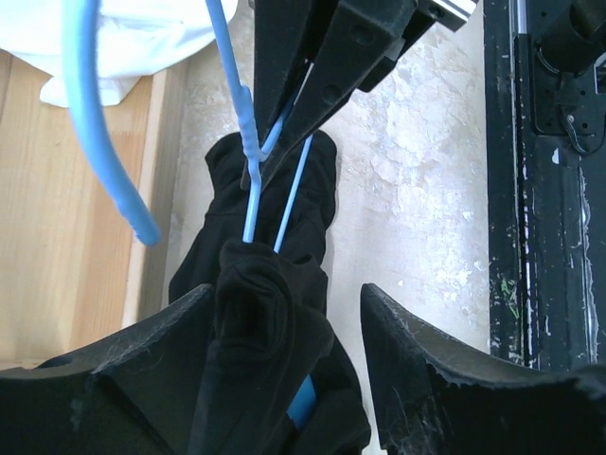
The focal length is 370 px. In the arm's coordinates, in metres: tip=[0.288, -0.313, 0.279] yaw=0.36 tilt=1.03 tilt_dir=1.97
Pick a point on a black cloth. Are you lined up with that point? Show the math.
Black cloth: at (275, 336)
Spot straight below the gripper: (304, 296)
Error right in the image: about -0.010 m
Error up in the image: about -0.021 m
Image right, in the arm's axes = (cos(yaw), sin(yaw)) = (cos(0.36), sin(0.36)) = (0.936, 0.352)
Image up, in the arm's axes = (-sin(yaw), cos(yaw)) = (-0.352, 0.936)
Move = error right * image right + error up * image up = -0.010 * (0.936, 0.352) + (-0.021) * (-0.352, 0.936) = (-0.002, -0.023) m
New position = tip + move = (0.288, -0.313) + (-0.002, -0.023) = (0.286, -0.336) m
Distance to move = sqrt((-0.002)^2 + (-0.023)^2) = 0.023 m
Lined up (within 0.02 m)? 0.023 >= 0.02, so no
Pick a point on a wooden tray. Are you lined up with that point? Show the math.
Wooden tray: at (79, 280)
Spot straight below the gripper: (304, 296)
Error right in the image: about -0.264 m
Error up in the image: about 0.020 m
Image right, in the arm's axes = (cos(yaw), sin(yaw)) = (cos(0.36), sin(0.36)) = (0.936, 0.352)
Image up, in the arm's axes = (-sin(yaw), cos(yaw)) = (-0.352, 0.936)
Move = error right * image right + error up * image up = -0.264 * (0.936, 0.352) + 0.020 * (-0.352, 0.936) = (-0.254, -0.074) m
New position = tip + move = (0.288, -0.313) + (-0.254, -0.074) = (0.034, -0.387) m
Distance to move = sqrt((-0.254)^2 + (-0.074)^2) = 0.265 m
Lined up (within 0.02 m)? 0.265 >= 0.02, so no
